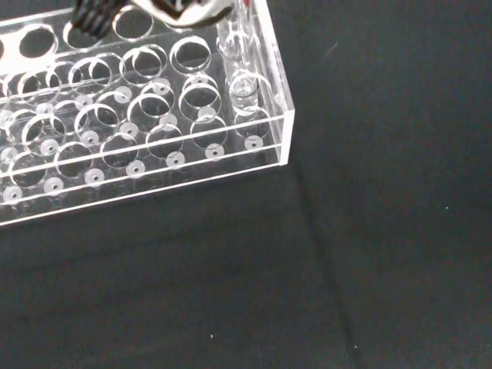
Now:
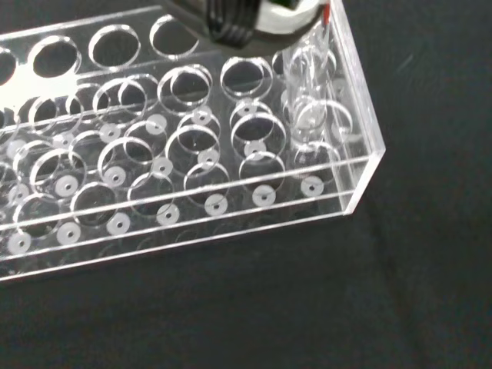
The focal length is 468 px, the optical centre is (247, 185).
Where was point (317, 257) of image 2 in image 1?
[258, 199]
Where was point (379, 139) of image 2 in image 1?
[290, 102]
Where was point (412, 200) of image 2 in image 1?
[334, 151]
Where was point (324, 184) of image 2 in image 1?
[263, 141]
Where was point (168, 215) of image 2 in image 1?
[136, 169]
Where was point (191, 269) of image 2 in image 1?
[156, 212]
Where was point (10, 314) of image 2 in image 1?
[9, 251]
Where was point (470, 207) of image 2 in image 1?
[380, 156]
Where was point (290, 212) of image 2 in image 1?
[236, 163]
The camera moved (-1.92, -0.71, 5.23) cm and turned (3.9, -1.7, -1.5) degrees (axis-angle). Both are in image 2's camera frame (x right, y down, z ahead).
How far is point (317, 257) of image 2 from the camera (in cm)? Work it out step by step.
Match in image 1: (258, 199)
Lens distortion: small
With the camera's turn undone = (258, 199) rotated by (-3.9, 1.7, 1.5) degrees = (271, 231)
Disparity in x = 271 − 317 = -46 px
Pixels from centre = 271 − 247 = 24 px
Depth = (focal length × move right − pixels from centre × move ahead) / disparity = (468 × (-1.92) − 24 × 5.23) / (-46) = (-898.56 − 125.52) / (-46) = -1024.08 / (-46) = 22.3 cm
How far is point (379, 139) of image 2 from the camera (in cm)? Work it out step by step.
Match in image 1: (290, 102)
Lens distortion: small
With the camera's turn undone = (290, 102) rotated by (-3.9, 1.7, 1.5) degrees = (305, 136)
Disparity in x = 305 − 379 = -74 px
Pixels from centre = 305 − 247 = 58 px
Depth = (focal length × move right − pixels from centre × move ahead) / disparity = (468 × (-1.92) − 58 × 5.23) / (-74) = (-898.56 − 303.34) / (-74) = -1201.9 / (-74) = 16.2 cm
